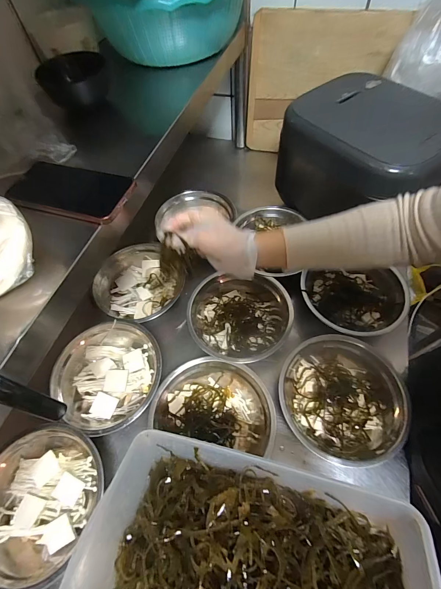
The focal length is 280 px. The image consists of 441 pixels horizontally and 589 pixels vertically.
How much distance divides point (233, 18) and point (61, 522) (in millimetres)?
881

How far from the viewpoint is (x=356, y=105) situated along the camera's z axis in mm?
549

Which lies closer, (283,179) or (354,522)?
(354,522)

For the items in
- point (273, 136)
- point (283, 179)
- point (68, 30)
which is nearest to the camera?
point (68, 30)

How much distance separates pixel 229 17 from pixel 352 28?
301mm

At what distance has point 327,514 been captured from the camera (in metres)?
0.278

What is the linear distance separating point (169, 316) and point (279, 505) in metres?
0.377

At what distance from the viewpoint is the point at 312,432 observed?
45.8cm

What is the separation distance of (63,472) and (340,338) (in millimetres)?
504

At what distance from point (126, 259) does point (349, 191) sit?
0.524m

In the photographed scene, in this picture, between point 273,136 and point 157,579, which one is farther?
point 273,136

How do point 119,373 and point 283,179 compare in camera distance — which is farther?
point 283,179

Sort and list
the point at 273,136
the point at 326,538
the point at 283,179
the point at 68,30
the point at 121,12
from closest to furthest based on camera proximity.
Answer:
the point at 326,538
the point at 121,12
the point at 68,30
the point at 283,179
the point at 273,136

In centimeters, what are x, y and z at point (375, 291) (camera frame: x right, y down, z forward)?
(31.4, -0.6, 57.5)

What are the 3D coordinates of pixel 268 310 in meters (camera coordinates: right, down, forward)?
(0.099, 0.032, 0.589)

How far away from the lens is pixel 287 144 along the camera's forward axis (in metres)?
0.598

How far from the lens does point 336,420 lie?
453mm

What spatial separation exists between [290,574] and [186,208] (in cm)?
66.4

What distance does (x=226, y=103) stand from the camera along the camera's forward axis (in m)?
0.836

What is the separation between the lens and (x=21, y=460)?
1.493 feet

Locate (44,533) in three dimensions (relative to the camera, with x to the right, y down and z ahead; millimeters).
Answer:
(-258, 350, 417)

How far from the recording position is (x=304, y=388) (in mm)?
487

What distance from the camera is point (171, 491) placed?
0.310 metres
